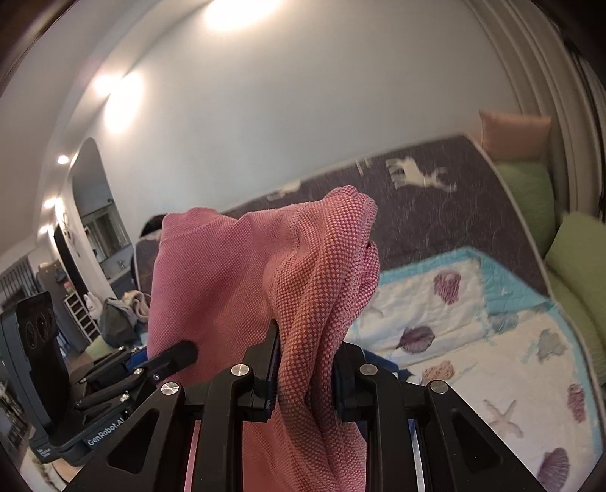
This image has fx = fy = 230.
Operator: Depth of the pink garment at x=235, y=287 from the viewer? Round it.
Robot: roughly 7 in
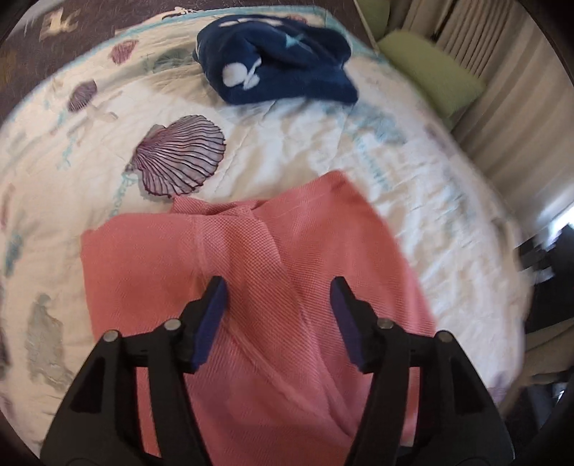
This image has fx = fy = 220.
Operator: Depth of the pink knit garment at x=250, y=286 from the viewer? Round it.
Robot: roughly 5 in
